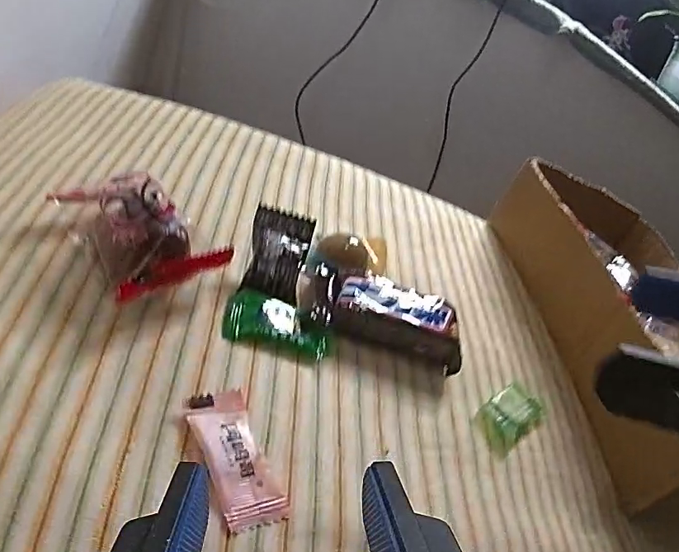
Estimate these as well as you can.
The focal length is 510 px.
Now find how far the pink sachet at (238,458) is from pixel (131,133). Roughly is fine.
8 inches
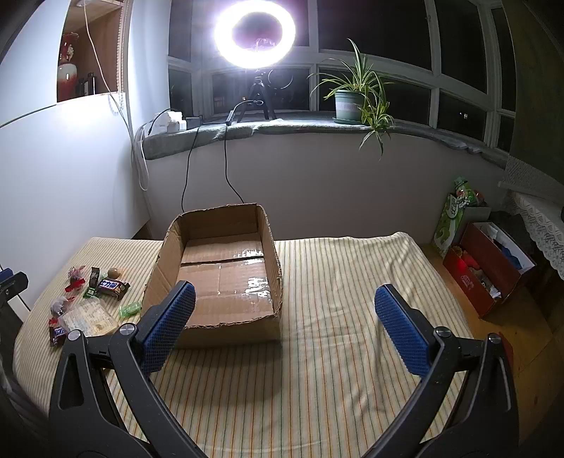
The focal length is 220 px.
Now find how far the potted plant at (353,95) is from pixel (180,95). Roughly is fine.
40 inches
